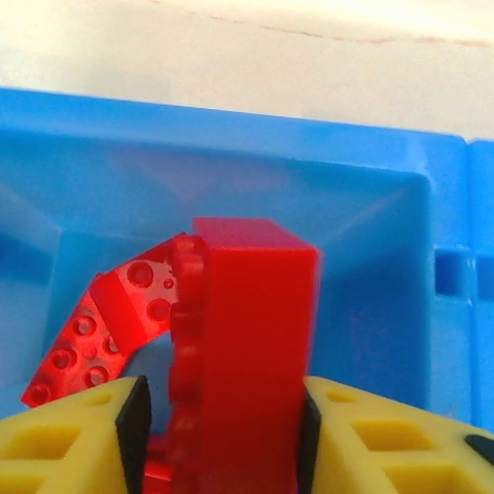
(1) Tell me the horizontal and vertical moves to align the end effector with the bright blue rectangular plastic tray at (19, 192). No need to be exact. Spell it out.
Solution: left seventy millimetres, up twenty-seven millimetres
(2) alignment move for the red lego at (243, 318)? No need to be exact. Spell it out.
Solution: right four millimetres, up twenty-seven millimetres
(3) How far away does the red lego at (243, 318) sit from the point where this was shot? No need to be exact. Spell it out.
Solution: seventy-six millimetres
(4) Operator question: is the small red plastic brick at (133, 295) on the right of the gripper?
Solution: no
(5) how much further does the gripper need to advance to be level with the bright blue rectangular plastic tray
No need to be exact. Spell it out.
Solution: sixty-seven millimetres
